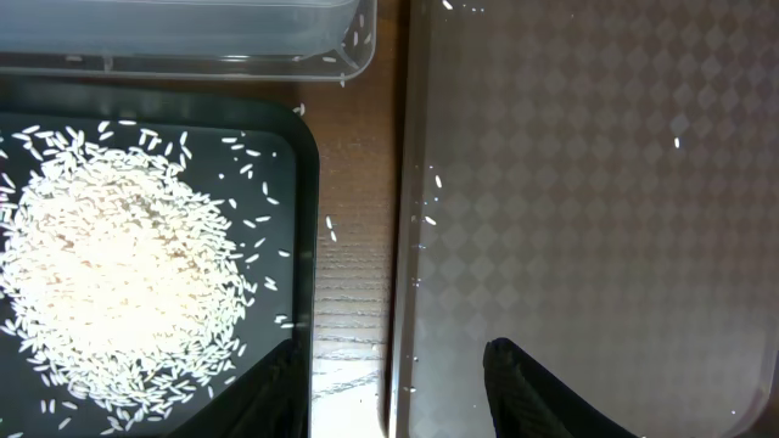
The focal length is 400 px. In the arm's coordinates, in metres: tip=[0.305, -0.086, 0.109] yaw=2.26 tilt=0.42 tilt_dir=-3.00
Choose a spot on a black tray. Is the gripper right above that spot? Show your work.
Black tray: at (52, 105)
Spot straight below the gripper: (339, 259)
Offset right in the picture: about -0.127 m
Offset up in the picture: about 0.075 m
Picture right, in the arm's axes = (cos(yaw), sin(yaw)) = (cos(2.26), sin(2.26)) = (-0.636, 0.772)
Picture up, in the arm's axes = (-sin(yaw), cos(yaw)) = (-0.772, -0.636)
Move = offset right * picture right + offset up * picture up = -0.127 * (-0.636, 0.772) + 0.075 * (-0.772, -0.636) = (0.023, -0.146) m
New position = tip + move = (0.305, -0.086) + (0.023, -0.146) = (0.328, -0.232) m
Length of the move = sqrt(0.023^2 + (-0.146)^2) = 0.148 m
Lined up (within 0.02 m)? 0.148 >= 0.02, so no
